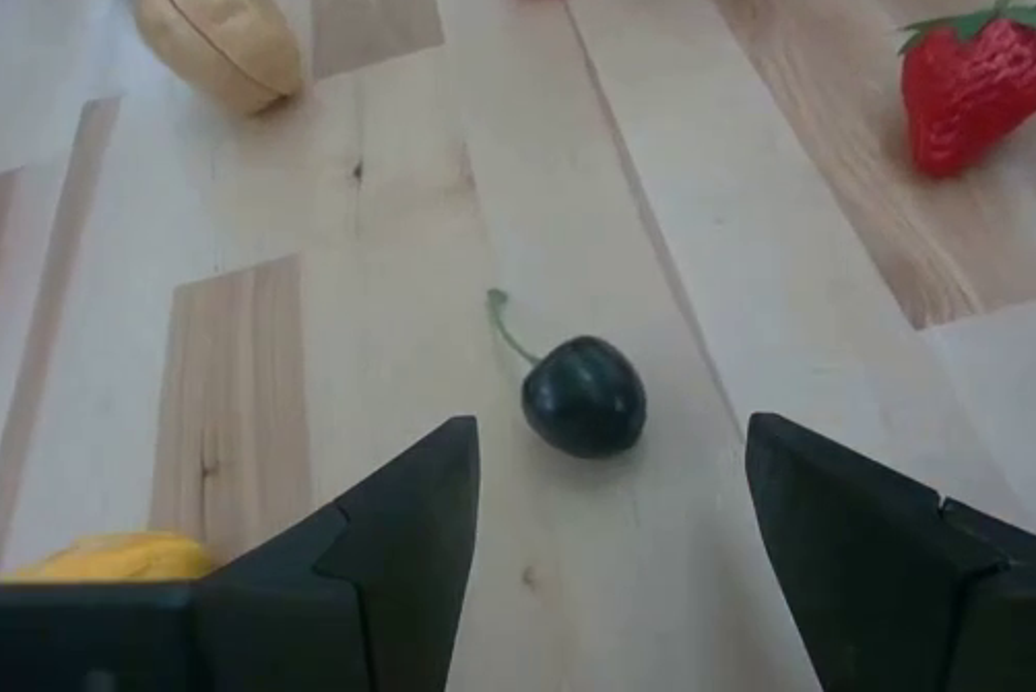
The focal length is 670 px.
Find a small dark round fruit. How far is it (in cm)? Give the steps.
Pixel: (583, 391)
Edges: (545, 359), (631, 445)
Size in pixels = √((631 − 545)² + (445 − 359)²) = 122 px
Actual size ≈ 2.4 cm
Depth = focal length × actual size ÷ size in pixels = 670 × 2.4 ÷ 122 = 13.2 cm
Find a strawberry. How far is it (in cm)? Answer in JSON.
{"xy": [987, 58], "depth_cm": 14.8}
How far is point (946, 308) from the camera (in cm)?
14.9
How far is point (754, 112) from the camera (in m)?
0.188
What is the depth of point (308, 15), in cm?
25.0
